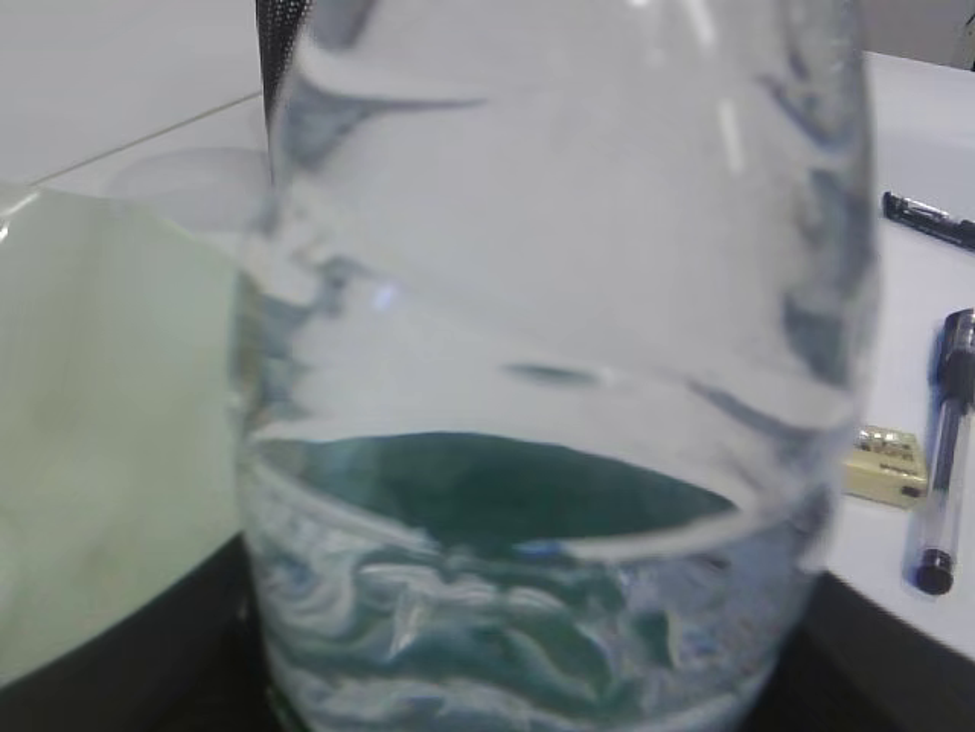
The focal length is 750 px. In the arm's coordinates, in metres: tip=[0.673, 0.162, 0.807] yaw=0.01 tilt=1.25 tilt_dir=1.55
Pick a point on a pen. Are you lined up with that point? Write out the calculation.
Pen: pixel (922, 217)
Where the gripper would land if lowered vertically: (470, 724)
Gap right in the picture ≈ 0.230 m
Gap up in the picture ≈ 0.277 m
Picture right, in the arm's axes = (cos(yaw), sin(yaw)) = (cos(0.01), sin(0.01)) = (1.000, 0.010)
Picture up, in the arm's axes = (-sin(yaw), cos(yaw)) = (-0.010, 1.000)
Move = gap right × picture right + gap up × picture up = 0.230 × (1.000, 0.010) + 0.277 × (-0.010, 1.000) = (0.227, 0.279) m
New position = tip + move = (0.673, 0.162) + (0.227, 0.279) = (0.900, 0.441) m
Distance to move = √(0.227² + 0.279²) = 0.360 m
Lined up (within 0.02 m)? 0.360 ≥ 0.02, so no
